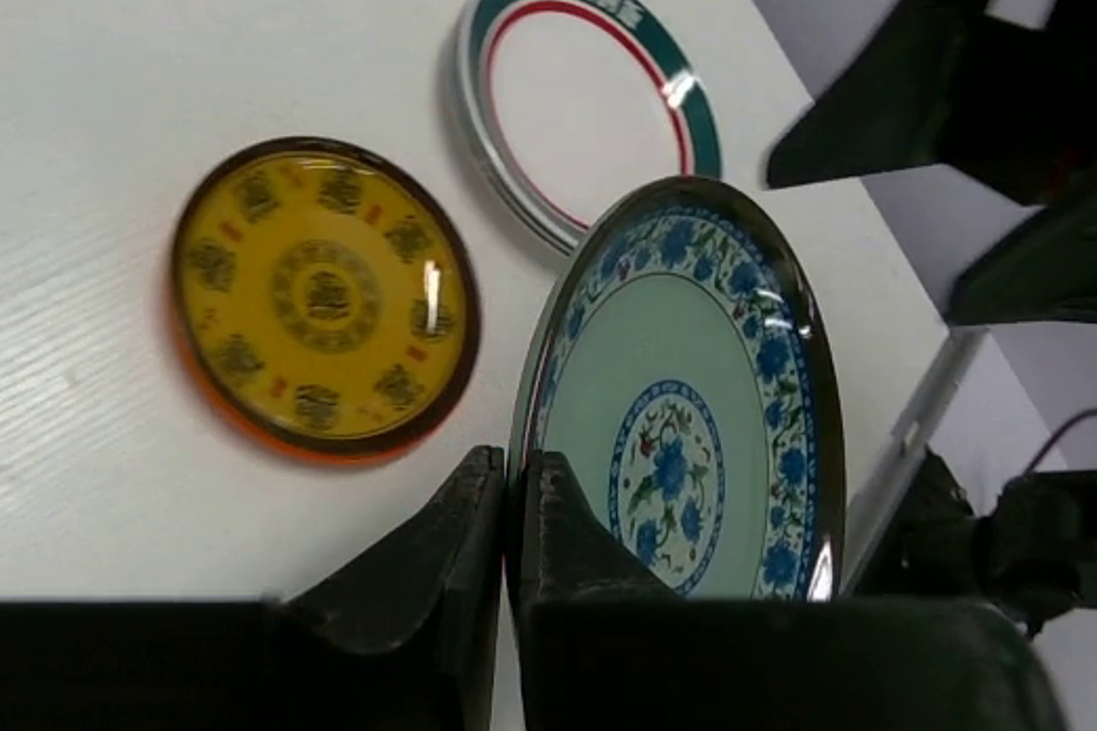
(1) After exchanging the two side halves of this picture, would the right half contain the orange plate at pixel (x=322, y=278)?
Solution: Yes.
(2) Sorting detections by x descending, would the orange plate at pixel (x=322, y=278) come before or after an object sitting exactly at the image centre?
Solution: After.
